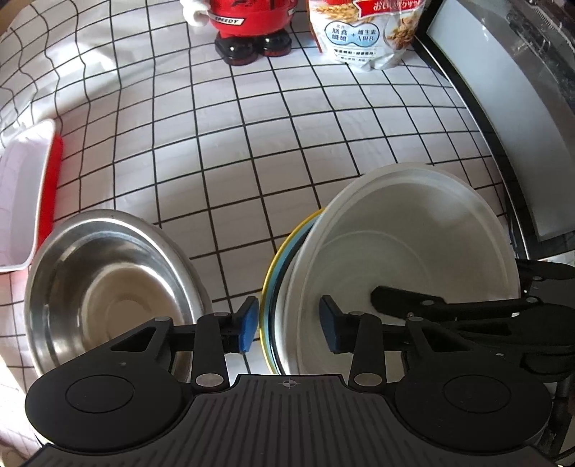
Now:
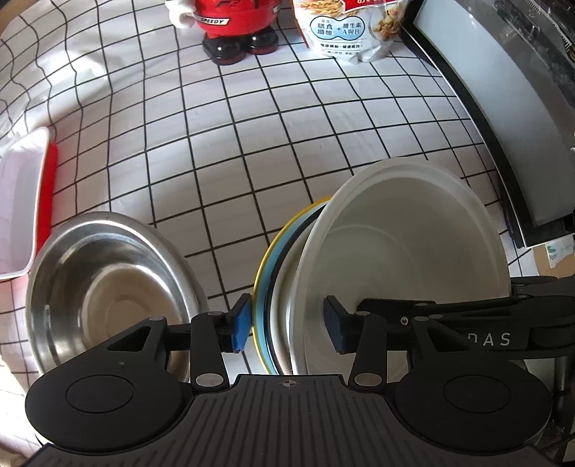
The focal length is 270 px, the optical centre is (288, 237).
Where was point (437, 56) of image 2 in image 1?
[448, 67]
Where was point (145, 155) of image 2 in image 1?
[152, 153]
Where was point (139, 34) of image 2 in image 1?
[151, 30]
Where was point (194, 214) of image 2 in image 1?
[200, 216]
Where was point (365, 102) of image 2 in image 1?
[376, 110]
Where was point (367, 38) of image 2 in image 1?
[381, 46]
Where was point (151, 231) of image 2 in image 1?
[156, 231]
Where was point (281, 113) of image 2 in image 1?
[292, 117]
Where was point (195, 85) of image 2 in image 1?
[205, 85]
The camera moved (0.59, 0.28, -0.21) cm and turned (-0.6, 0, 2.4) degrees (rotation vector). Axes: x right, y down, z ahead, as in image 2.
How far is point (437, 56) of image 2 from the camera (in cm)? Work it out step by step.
Match in image 1: (448, 67)
Lens distortion: too large to triangulate
Depth by eye ≈ 26.2 cm
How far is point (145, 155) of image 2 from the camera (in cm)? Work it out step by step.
Match in image 1: (152, 153)
Lens distortion: too large to triangulate
Depth by eye ≈ 23.8 cm
